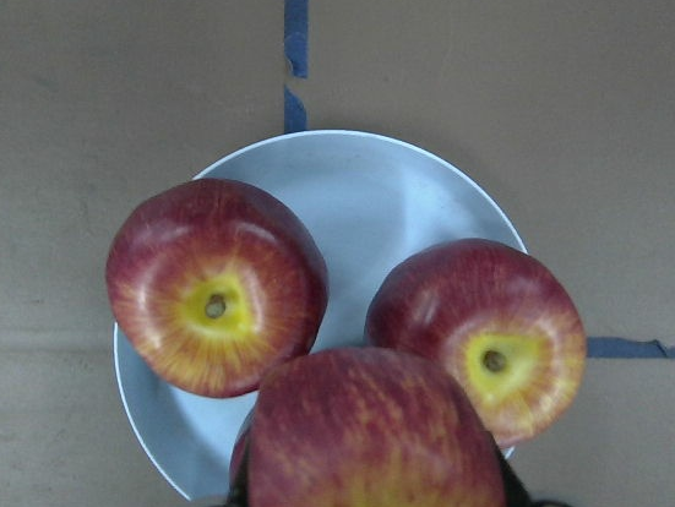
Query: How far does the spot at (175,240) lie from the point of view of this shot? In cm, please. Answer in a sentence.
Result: It's roughly 18.3 cm from the lens.
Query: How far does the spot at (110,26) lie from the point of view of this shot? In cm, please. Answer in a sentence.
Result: It's roughly 24.0 cm from the lens.
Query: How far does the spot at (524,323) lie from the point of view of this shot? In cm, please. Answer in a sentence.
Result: It's roughly 19.2 cm from the lens.
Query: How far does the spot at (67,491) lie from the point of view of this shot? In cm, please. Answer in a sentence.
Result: It's roughly 26.7 cm from the lens.
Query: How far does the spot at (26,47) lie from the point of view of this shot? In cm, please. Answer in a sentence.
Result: It's roughly 23.9 cm from the lens.
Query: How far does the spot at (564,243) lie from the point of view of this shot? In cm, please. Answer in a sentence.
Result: It's roughly 26.2 cm from the lens.
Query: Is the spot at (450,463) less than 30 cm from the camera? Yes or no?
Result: Yes.
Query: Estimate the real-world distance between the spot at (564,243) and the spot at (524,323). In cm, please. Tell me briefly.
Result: Roughly 8.6 cm.
